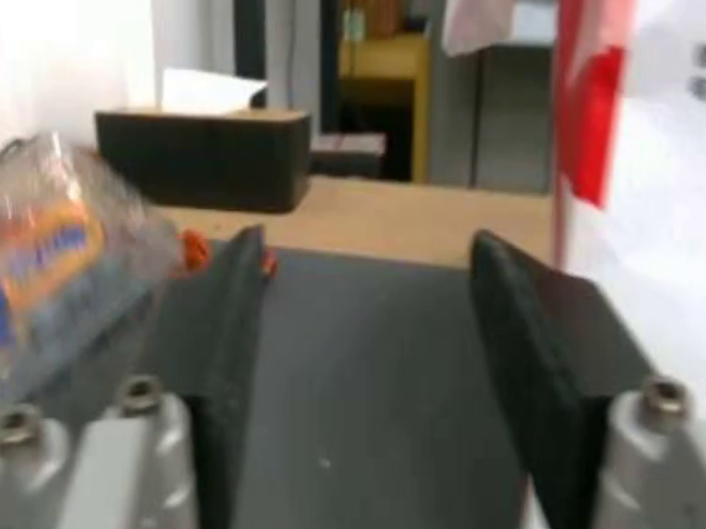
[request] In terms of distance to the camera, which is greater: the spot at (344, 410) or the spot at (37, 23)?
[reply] the spot at (37, 23)
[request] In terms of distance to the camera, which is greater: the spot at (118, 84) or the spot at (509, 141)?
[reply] the spot at (509, 141)
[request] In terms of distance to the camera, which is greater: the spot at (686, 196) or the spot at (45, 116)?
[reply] the spot at (45, 116)
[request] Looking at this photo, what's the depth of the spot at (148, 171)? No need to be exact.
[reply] 671 millimetres
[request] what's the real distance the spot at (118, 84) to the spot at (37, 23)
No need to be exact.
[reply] 143 millimetres
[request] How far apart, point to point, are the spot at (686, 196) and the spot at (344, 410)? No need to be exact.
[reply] 232 millimetres
